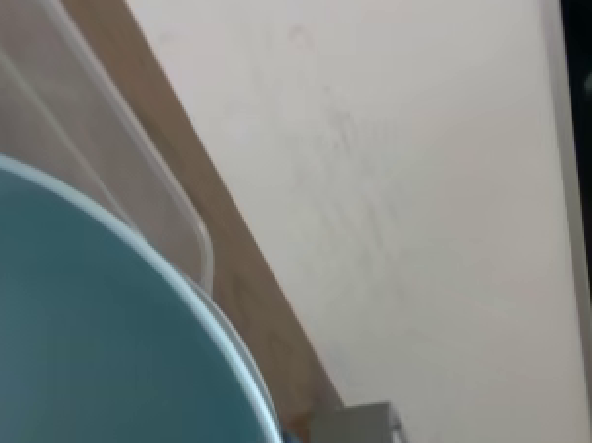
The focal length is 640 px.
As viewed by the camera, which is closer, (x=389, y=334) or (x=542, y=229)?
(x=542, y=229)

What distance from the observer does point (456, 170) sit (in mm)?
691

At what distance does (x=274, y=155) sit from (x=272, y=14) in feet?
0.492

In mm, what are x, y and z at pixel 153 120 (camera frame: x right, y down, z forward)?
(-128, -91, 574)

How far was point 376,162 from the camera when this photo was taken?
0.684m

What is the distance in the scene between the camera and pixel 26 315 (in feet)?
0.399

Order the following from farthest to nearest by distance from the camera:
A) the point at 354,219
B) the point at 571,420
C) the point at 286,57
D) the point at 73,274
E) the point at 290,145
the point at 571,420
the point at 354,219
the point at 290,145
the point at 286,57
the point at 73,274

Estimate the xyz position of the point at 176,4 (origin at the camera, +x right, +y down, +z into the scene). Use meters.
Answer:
(-0.108, -0.195, 0.581)

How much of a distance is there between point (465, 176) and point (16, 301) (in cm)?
62.6

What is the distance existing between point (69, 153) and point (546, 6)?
0.467 m

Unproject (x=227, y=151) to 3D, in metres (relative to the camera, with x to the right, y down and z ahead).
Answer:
(-0.072, -0.074, 0.677)

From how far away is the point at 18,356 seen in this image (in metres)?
0.124

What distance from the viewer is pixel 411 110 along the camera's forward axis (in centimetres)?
64.7

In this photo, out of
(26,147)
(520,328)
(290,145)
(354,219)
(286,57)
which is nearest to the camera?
(26,147)

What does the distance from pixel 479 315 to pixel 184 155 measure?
1.468 ft

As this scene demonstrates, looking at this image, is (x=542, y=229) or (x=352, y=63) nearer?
(x=352, y=63)

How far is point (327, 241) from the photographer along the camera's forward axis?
75.1 cm

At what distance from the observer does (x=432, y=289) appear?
80.2 centimetres

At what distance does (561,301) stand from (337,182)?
13.91 inches

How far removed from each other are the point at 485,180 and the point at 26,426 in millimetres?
637

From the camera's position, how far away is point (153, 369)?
118mm

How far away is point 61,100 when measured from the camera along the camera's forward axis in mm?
287

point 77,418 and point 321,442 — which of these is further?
point 321,442
